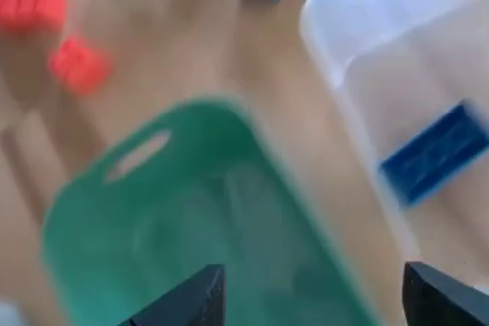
(1) Figure out the three-component gripper-frame offset to the orange block located at [78, 63]. I need it in cm. Format: JSON Positive means right and down and forward.
Solution: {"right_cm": -15.9, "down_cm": -4.1, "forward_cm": 24.5}
(2) Tell me how much farther the gripper must advance to line up with the blue block located at [453, 142]. I need it in cm. Format: JSON
Solution: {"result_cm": 16.0}
(3) Would the red block located at [24, 2] remain out ahead of the end effector after it moves 14 cm forward? Format: JSON
Solution: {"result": true}
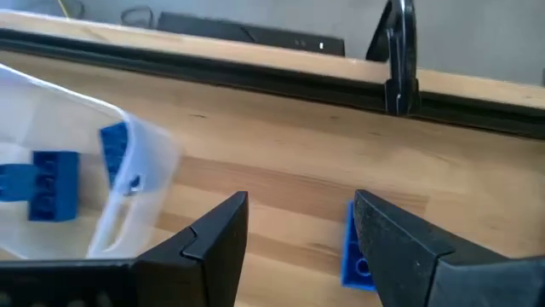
(4) Figure out the three-component gripper-frame offset to the blue block located at [54, 201]. I need it in cm. Format: JSON Count right and down and forward as positive.
Solution: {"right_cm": -21.2, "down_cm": 7.0, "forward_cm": 11.9}
(5) Tell me how much farther the gripper must advance to line up with the blue brick located at [18, 174]. I need it in cm. Format: JSON
Solution: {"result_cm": 12.2}
